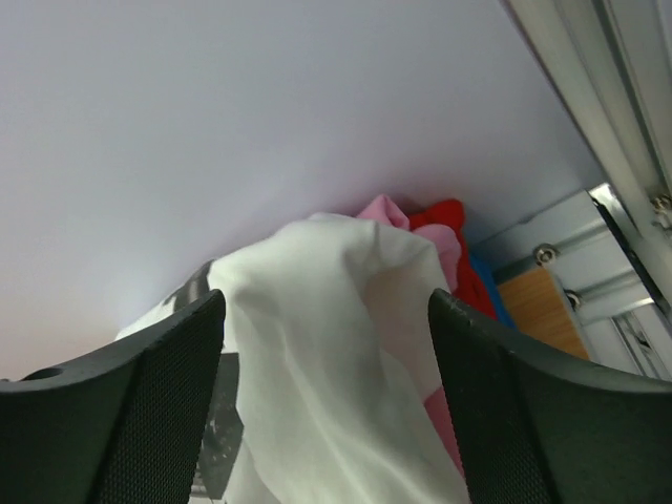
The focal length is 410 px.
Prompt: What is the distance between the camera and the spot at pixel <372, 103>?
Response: Around 15.4cm.

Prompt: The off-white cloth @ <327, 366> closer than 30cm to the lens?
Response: Yes.

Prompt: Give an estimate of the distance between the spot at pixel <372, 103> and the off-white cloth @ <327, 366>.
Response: Best guess: 9.7cm.

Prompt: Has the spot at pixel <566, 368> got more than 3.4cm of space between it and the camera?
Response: Yes.

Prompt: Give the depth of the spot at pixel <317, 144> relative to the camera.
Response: Somewhere near 16.7cm.

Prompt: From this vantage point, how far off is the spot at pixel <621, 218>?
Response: About 21.8cm from the camera.

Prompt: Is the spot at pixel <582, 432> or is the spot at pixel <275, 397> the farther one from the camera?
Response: The spot at pixel <275, 397> sits farther back.

